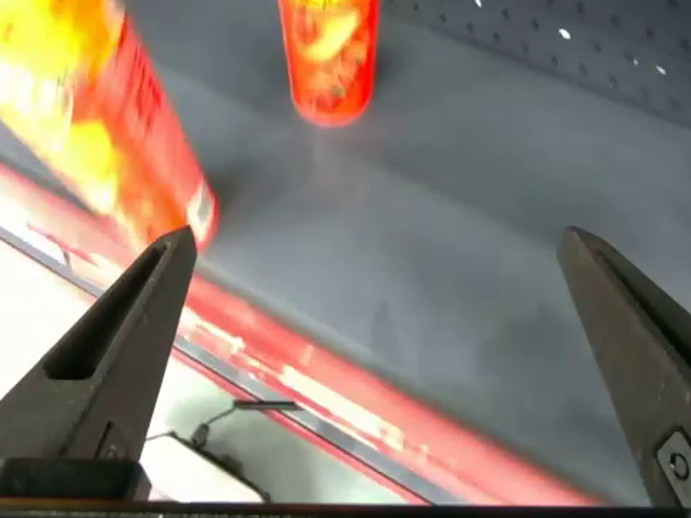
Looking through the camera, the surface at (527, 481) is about 28.2 centimeters away.
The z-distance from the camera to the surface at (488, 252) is 33.6 centimeters.
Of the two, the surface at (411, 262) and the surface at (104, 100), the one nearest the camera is the surface at (104, 100).
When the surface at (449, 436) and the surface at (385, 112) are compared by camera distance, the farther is the surface at (385, 112).
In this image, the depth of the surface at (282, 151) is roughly 36.7 centimeters.
